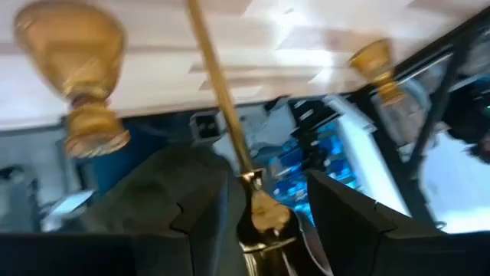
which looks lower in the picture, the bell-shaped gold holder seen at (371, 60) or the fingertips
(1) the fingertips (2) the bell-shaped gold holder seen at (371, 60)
1
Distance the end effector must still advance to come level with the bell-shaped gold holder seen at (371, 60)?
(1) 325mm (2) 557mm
1
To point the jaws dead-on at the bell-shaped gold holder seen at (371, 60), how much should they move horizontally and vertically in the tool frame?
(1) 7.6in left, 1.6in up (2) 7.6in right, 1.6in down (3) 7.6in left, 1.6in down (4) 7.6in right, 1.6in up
4
